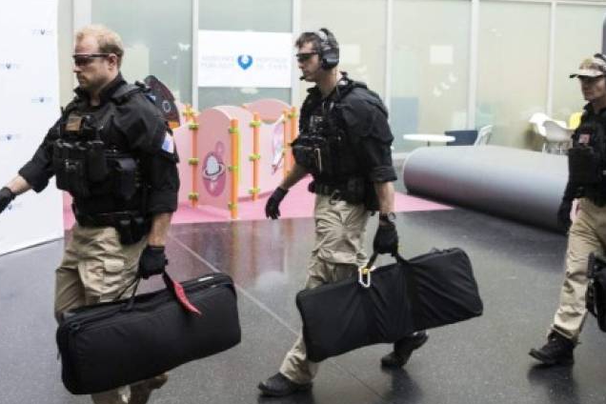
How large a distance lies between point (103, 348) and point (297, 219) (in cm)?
759

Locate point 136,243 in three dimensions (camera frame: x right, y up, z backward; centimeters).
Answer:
(-75, -19, -435)

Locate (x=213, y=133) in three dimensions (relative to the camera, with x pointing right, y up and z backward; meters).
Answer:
(-1.08, 0.83, -11.72)

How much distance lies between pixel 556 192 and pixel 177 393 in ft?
20.5

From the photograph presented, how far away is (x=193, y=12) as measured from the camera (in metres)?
16.9

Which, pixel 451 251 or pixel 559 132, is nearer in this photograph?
pixel 451 251

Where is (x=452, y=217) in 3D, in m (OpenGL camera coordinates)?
(1.82, -0.19, -11.66)

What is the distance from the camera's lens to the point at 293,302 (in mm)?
7163

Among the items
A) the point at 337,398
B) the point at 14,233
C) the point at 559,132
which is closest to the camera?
the point at 337,398

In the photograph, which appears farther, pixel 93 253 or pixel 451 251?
pixel 451 251

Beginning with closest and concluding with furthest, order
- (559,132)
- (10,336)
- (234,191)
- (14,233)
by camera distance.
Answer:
(10,336)
(14,233)
(234,191)
(559,132)

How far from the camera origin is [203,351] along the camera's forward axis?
4245 mm

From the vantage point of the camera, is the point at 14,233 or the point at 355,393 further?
the point at 14,233

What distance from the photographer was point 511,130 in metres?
19.4

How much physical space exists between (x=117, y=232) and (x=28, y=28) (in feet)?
17.3

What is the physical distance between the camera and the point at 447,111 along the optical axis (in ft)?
61.7

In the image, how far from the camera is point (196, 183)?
1212 cm

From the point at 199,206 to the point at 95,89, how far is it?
783 cm

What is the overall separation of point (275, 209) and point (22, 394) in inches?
67.3

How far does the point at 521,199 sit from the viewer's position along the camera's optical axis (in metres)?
10.8

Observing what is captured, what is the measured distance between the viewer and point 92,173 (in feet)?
13.5

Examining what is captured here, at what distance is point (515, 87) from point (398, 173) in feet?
12.0

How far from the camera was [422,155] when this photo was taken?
13.6 meters
